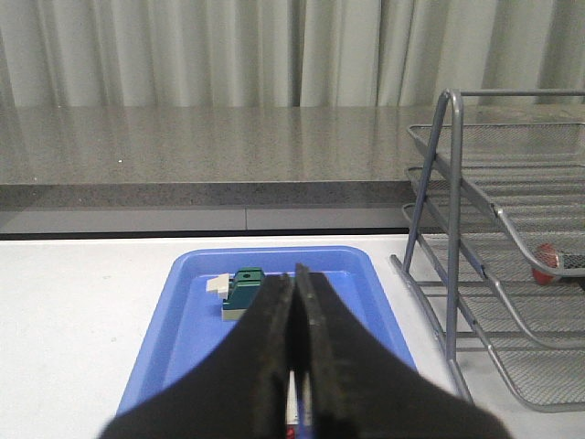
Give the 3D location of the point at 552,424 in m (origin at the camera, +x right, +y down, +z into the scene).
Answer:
(0.229, 0.199, 0.398)

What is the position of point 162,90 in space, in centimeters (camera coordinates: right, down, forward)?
(-35.6, -29.6, 122.2)

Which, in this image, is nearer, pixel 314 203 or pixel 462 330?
pixel 462 330

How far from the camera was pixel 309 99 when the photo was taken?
1.218 m

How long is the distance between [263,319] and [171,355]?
0.423 meters

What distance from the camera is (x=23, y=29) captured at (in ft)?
3.752

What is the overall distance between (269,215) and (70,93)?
0.780 metres

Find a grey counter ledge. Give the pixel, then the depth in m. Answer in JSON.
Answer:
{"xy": [200, 165], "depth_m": 0.768}

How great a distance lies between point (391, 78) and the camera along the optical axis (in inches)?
47.40

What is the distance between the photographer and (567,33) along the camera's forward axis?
3.888 ft

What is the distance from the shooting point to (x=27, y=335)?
0.510m

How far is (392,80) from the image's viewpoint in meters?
1.206

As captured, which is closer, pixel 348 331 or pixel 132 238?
pixel 348 331

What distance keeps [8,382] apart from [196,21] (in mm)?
944

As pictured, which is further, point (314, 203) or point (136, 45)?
point (136, 45)

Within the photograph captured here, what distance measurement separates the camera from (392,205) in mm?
716

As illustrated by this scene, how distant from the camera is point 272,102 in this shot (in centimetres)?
122.3

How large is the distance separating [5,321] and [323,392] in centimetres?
58.9
